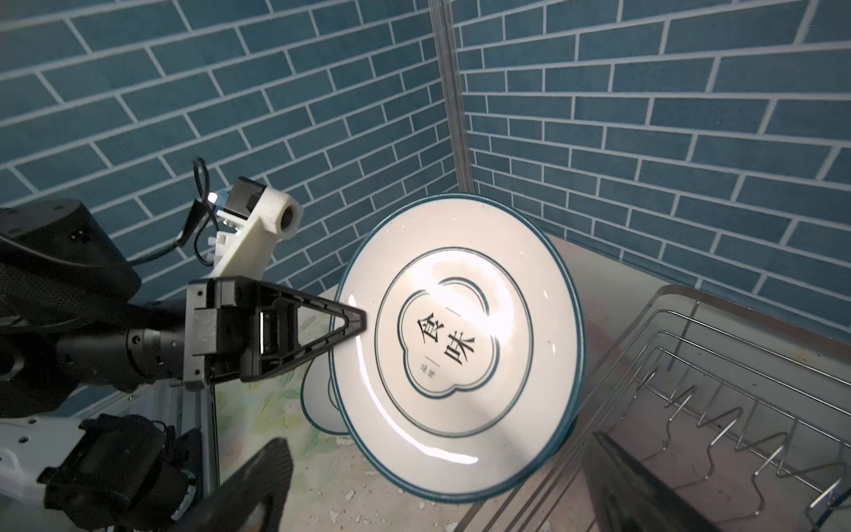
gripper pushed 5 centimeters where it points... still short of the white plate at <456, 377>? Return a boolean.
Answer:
true
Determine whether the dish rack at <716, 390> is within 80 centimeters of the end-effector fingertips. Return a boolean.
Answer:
true
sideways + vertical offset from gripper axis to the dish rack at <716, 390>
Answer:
Move the gripper 34.7 centimeters right and 18.8 centimeters down.
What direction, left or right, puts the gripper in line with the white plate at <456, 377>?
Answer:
Pretty sure it's right.
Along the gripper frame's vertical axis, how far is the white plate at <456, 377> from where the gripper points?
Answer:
Shift 5.5 centimeters down.
